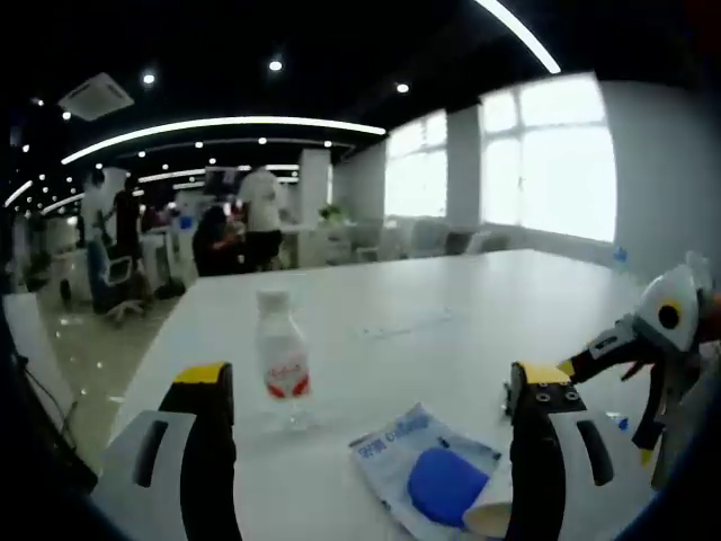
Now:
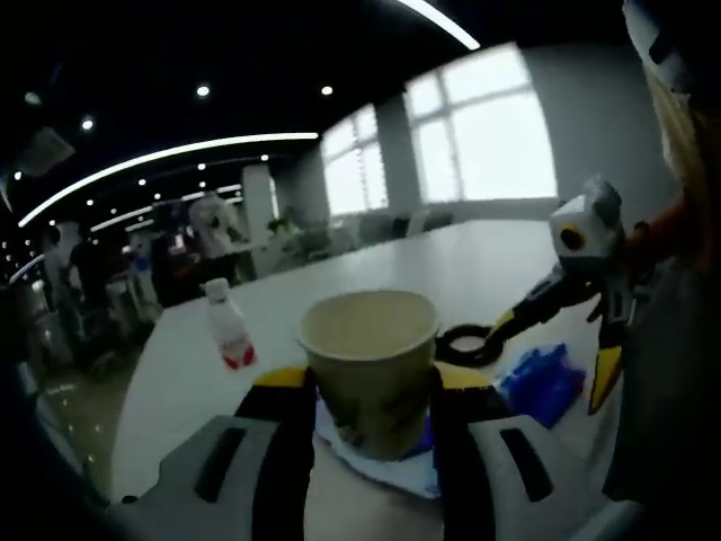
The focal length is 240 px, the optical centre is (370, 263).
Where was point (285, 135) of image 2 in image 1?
[352, 126]
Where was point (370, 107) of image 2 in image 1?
[442, 113]
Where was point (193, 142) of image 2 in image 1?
[257, 115]
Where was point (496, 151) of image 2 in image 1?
[562, 183]
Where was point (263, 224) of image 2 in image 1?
[315, 209]
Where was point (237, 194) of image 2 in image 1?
[293, 174]
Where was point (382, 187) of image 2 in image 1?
[443, 197]
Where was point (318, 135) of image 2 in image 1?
[385, 132]
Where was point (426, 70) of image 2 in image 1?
[504, 85]
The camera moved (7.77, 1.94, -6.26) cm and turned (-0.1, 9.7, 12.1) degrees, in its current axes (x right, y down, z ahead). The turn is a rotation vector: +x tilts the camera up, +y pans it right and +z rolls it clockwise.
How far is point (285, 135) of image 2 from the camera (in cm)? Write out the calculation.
Match in image 1: (352, 126)
Lens distortion: too large to triangulate
Depth ≈ 371.6 cm
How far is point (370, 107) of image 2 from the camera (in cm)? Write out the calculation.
Match in image 1: (442, 113)
Lens distortion: too large to triangulate
Depth ≈ 313.6 cm
